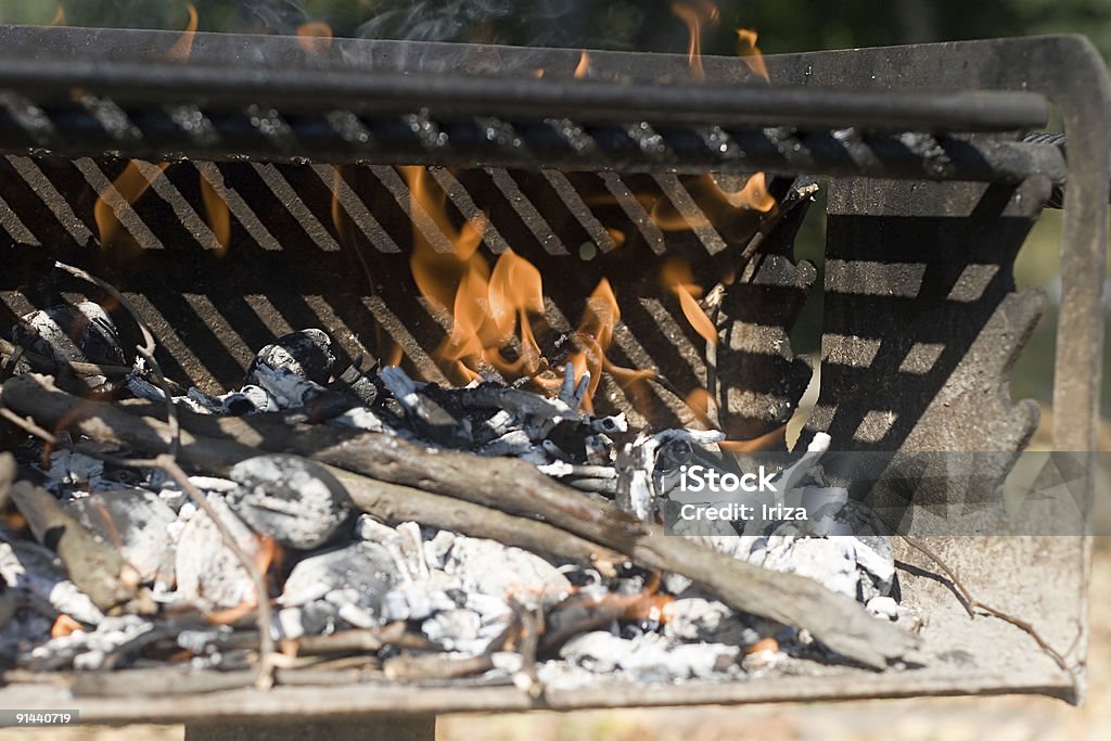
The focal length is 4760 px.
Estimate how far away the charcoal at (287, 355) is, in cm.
202.6
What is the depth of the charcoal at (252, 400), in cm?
200.1
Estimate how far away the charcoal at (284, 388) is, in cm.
198.1
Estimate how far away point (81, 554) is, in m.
1.863
